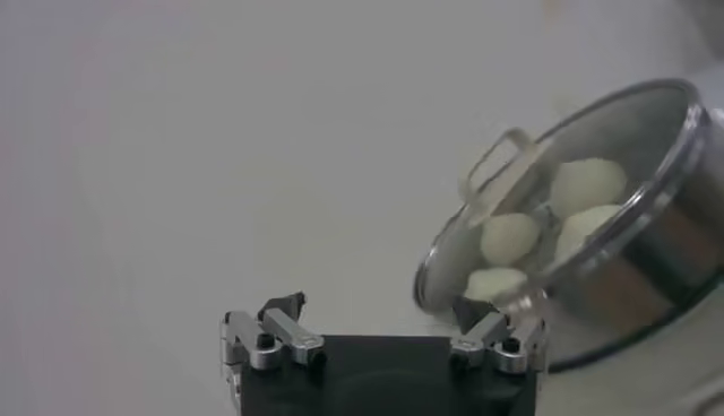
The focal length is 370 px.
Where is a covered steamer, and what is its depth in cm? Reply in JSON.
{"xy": [634, 273], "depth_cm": 23.8}
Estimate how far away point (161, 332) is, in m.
0.608
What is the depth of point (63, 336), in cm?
58.8
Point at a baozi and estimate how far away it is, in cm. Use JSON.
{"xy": [509, 237], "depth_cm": 43.9}
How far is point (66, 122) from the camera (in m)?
0.607
